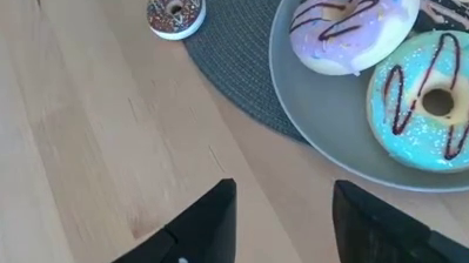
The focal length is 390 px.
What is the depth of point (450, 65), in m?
0.216
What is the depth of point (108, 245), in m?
0.268
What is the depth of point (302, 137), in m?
0.263
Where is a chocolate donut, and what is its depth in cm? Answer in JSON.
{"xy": [176, 6], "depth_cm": 31.1}
